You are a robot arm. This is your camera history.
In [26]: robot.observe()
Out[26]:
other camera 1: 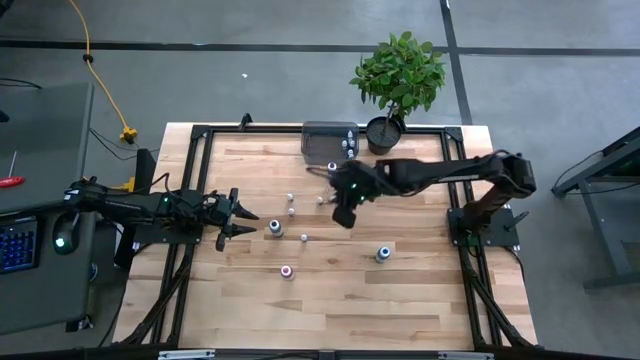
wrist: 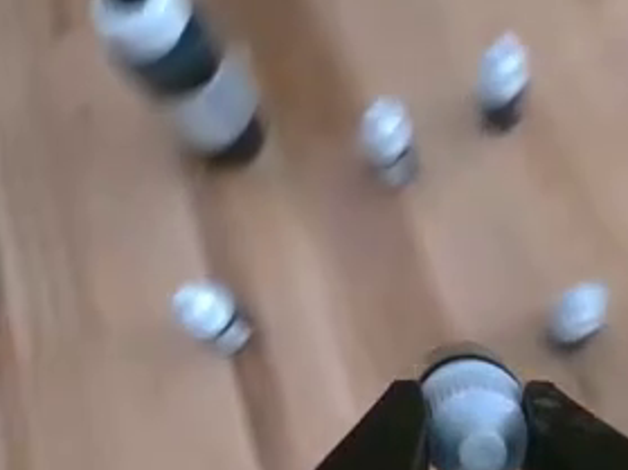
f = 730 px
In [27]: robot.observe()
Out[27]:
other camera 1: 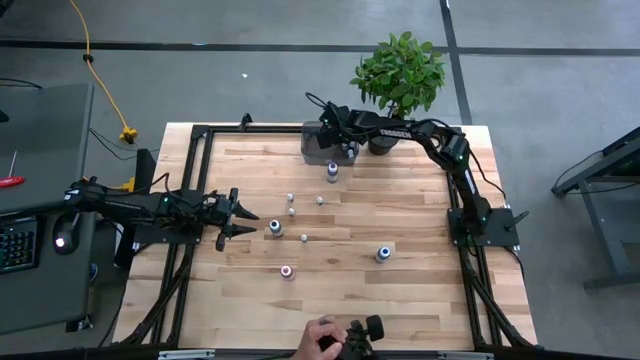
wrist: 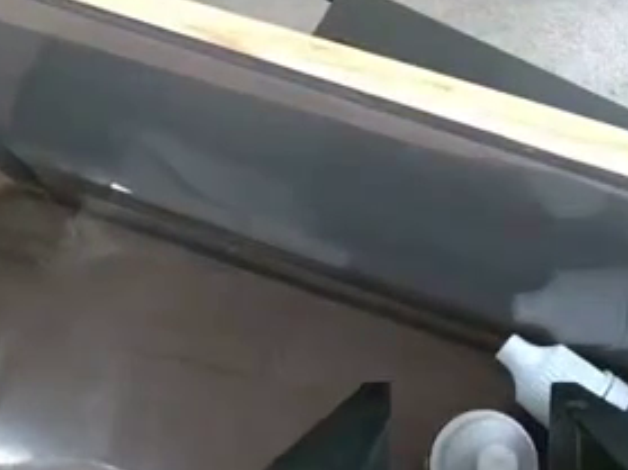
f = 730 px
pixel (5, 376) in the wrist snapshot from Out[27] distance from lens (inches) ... 6
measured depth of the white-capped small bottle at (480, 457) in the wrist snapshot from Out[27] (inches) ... 4
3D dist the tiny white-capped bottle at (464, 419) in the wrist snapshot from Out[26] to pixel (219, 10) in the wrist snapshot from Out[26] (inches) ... 12
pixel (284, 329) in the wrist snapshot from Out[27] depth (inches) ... 6
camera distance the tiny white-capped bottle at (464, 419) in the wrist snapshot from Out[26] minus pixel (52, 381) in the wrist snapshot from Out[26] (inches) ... -9
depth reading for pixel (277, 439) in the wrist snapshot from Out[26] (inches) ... 11
